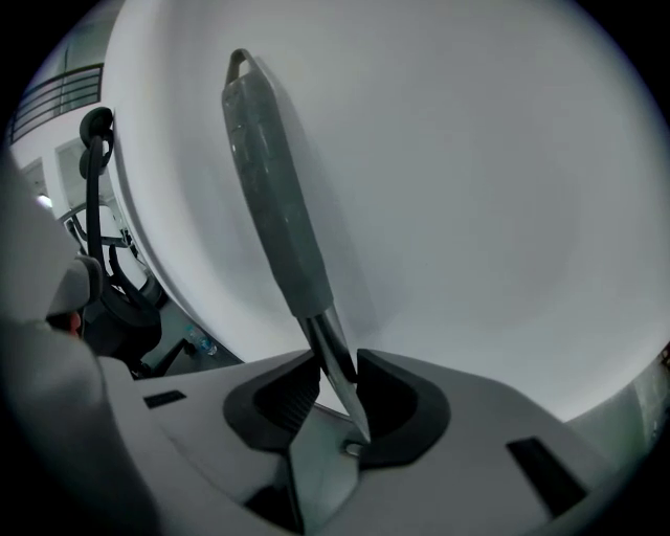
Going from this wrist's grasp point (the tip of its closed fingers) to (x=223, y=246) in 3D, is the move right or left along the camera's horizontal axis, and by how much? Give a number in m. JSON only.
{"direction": "left", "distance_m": 0.107}

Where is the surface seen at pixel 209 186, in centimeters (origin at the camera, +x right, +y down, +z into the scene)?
(-11.0, -7.2, 10.6)

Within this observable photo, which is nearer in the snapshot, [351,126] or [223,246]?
[351,126]

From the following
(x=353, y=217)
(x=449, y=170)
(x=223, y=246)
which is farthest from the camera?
(x=223, y=246)

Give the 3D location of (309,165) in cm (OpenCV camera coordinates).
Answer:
(-1.3, -4.9, 6.7)

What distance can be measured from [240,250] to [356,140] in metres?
0.127

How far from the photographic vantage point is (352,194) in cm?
6.8

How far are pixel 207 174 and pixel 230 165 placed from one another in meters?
0.035

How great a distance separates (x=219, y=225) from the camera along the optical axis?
0.414ft

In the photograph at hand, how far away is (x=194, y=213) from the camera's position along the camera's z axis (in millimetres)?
138

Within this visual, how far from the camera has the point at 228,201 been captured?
0.106 meters

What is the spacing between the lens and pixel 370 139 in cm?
5.3

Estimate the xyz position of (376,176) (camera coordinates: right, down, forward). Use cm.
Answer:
(1.7, -3.9, 6.0)

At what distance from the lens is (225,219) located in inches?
4.64

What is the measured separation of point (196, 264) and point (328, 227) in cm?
24.2

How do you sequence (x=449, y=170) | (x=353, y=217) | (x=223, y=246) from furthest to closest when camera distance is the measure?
1. (x=223, y=246)
2. (x=353, y=217)
3. (x=449, y=170)

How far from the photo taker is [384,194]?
0.207 ft

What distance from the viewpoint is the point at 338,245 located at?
85mm

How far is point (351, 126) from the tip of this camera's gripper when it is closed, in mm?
125

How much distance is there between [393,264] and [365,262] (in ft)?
0.047

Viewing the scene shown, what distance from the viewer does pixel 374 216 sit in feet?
0.228

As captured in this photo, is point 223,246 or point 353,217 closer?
point 353,217

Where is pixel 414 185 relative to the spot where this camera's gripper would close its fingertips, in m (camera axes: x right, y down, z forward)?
(0.039, -0.087, -0.050)

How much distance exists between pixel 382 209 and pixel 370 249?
21mm
